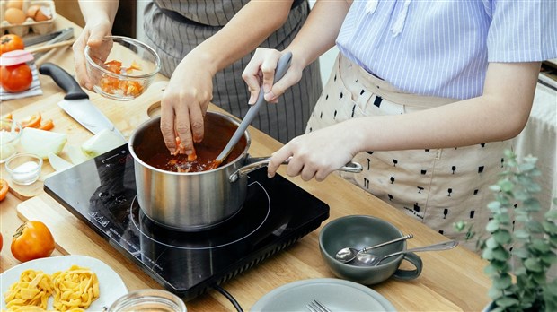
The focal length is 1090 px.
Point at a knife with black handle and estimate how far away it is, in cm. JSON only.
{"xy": [78, 101], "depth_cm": 197.7}
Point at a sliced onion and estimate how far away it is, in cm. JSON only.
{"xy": [101, 143], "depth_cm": 182.8}
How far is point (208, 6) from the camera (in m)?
2.069
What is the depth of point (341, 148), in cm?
157.5
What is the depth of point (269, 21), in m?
1.851
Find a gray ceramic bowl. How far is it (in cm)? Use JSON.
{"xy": [361, 239], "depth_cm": 161.5}
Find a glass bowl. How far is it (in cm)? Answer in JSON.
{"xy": [121, 67], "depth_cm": 180.7}
